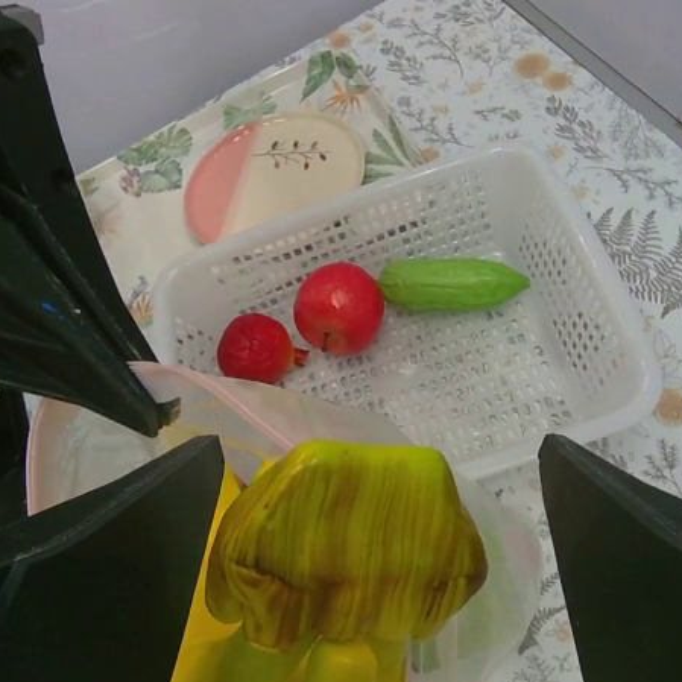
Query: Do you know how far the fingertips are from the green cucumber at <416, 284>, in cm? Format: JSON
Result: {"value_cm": 38.0}
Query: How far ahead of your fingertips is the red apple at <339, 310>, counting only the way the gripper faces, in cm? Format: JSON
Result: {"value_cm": 27.3}
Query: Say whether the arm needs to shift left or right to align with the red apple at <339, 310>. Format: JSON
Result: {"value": "left"}
